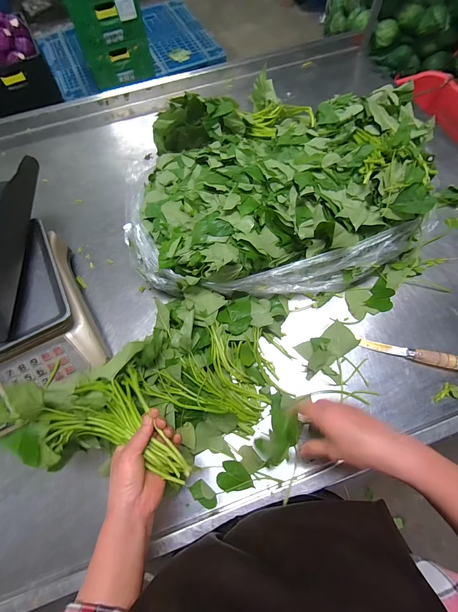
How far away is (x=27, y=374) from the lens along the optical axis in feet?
1.61

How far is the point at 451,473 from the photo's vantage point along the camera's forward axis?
29.6cm

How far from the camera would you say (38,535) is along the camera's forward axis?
0.45 m

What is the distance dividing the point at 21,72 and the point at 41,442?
7.179 ft

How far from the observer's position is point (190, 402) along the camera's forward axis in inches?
18.28

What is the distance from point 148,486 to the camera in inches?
13.84

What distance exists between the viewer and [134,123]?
843mm

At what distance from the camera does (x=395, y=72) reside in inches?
65.01

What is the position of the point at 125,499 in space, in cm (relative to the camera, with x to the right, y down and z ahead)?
(-11.9, 22.2, 32.9)

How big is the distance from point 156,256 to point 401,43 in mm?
1953

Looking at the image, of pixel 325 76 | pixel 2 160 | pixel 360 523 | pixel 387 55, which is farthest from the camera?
pixel 387 55

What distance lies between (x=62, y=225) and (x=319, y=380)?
0.69 m

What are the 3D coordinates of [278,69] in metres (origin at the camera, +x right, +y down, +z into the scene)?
(0.157, -0.745, 0.902)

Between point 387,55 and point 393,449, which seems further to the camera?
point 387,55

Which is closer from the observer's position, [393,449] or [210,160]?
[393,449]

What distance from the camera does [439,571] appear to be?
7.60 inches

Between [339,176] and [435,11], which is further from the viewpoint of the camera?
[435,11]

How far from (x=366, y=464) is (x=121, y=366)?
0.35 m

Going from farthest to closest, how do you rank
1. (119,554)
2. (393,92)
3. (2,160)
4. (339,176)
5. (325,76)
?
(325,76), (2,160), (393,92), (339,176), (119,554)

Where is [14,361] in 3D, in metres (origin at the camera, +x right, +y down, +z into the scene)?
(-0.364, 0.094, 0.485)

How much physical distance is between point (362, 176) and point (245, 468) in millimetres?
535

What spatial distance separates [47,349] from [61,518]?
27.2 centimetres

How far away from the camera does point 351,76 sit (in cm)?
87.9
